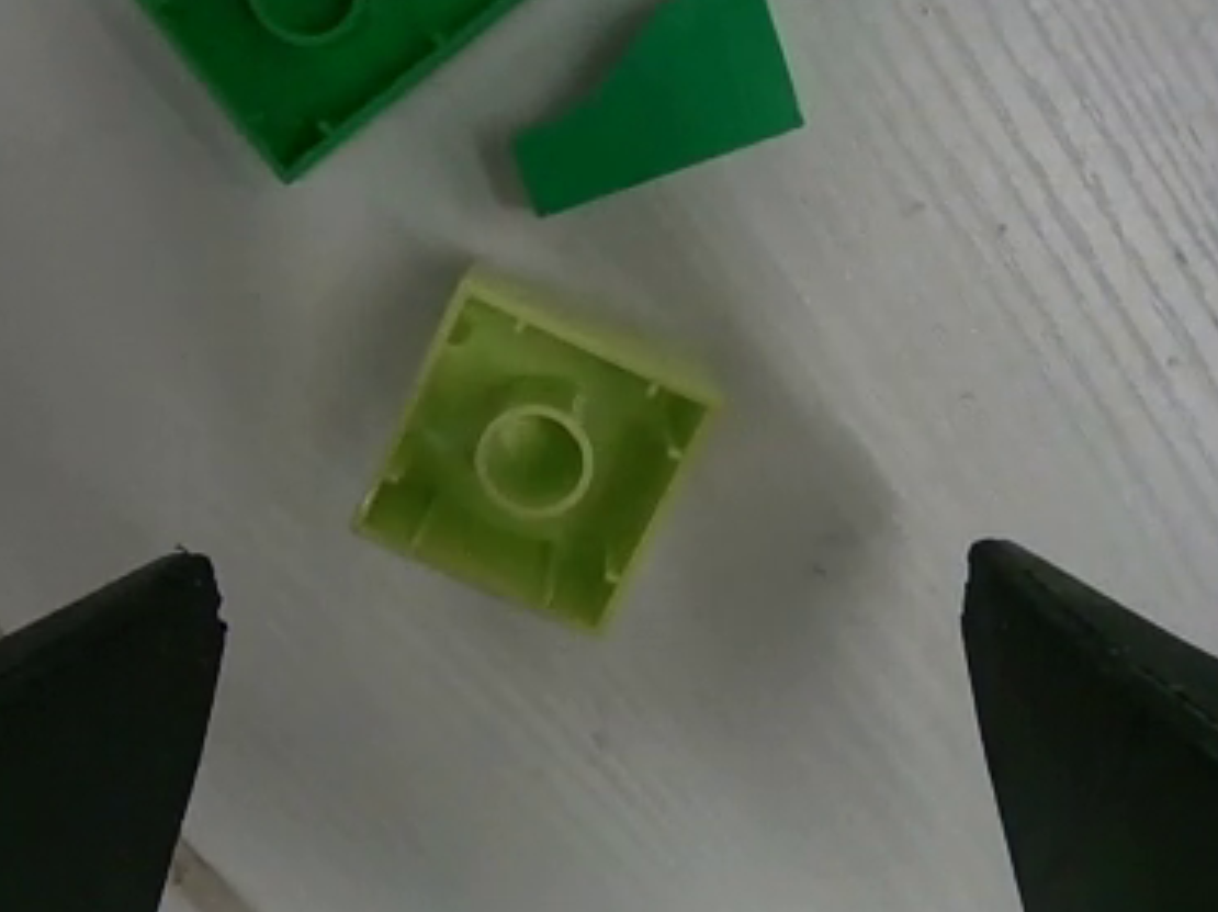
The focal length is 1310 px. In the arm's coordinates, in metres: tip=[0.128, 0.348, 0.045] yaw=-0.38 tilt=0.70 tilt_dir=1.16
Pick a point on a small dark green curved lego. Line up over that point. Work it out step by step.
Small dark green curved lego: at (699, 87)
Where the gripper would land: (590, 576)
Error right in the image ≈ 0.013 m
Error up in the image ≈ 0.054 m
Image right, in the arm's axes = (cos(yaw), sin(yaw)) = (cos(-0.38), sin(-0.38)) = (0.929, -0.371)
Image up, in the arm's axes = (-sin(yaw), cos(yaw)) = (0.371, 0.929)
Move = error right * image right + error up * image up = 0.013 * (0.929, -0.371) + 0.054 * (0.371, 0.929) = (0.032, 0.045) m
Target = tip + move = (0.128, 0.348) + (0.032, 0.045) = (0.160, 0.393) m
Length of the move = sqrt(0.032^2 + 0.045^2) = 0.055 m
Lined up to begin with (within 0.02 m)? 0.055 >= 0.02, so no
